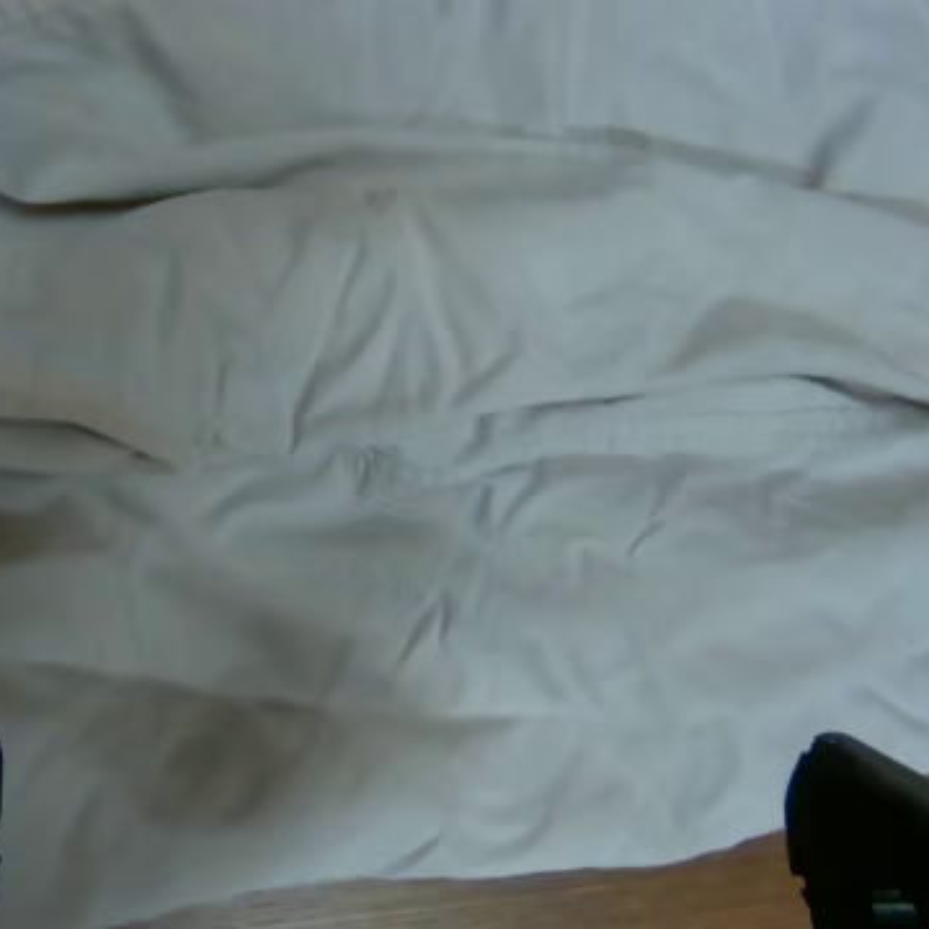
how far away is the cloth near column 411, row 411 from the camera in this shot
27.6cm.

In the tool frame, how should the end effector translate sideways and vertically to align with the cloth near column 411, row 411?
Right 0.4cm, down 3.2cm.

